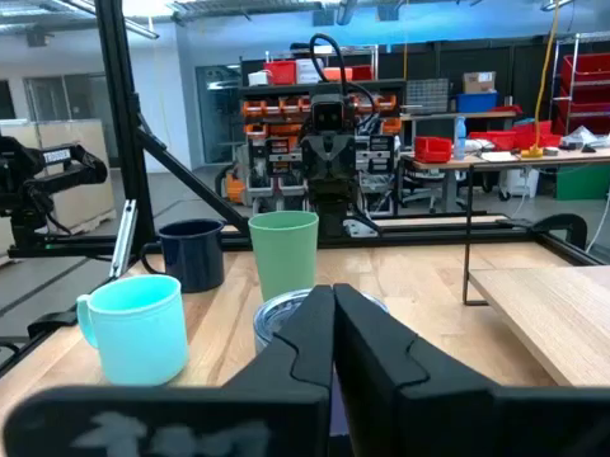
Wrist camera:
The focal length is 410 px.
In camera coordinates, the spot at (130, 103) has a depth of 28 inches.
The distance between the camera and the spot at (286, 36) comes out to 191 inches.
The distance between the lens and the spot at (456, 57) is 177 inches.
From the lens, the spot at (178, 335) is about 15 inches away.
